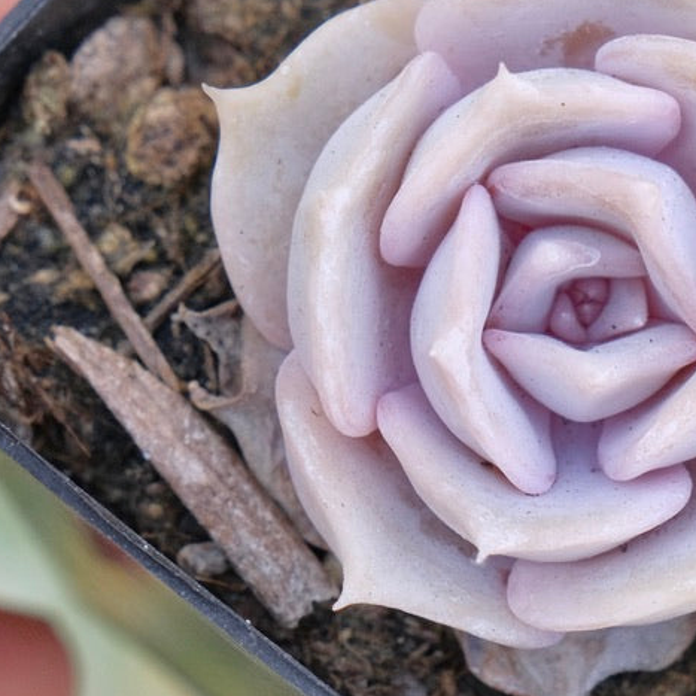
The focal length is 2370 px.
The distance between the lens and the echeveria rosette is 16.2 cm.
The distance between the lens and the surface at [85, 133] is 18.3 cm.
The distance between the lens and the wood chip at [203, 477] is 17.4 cm.
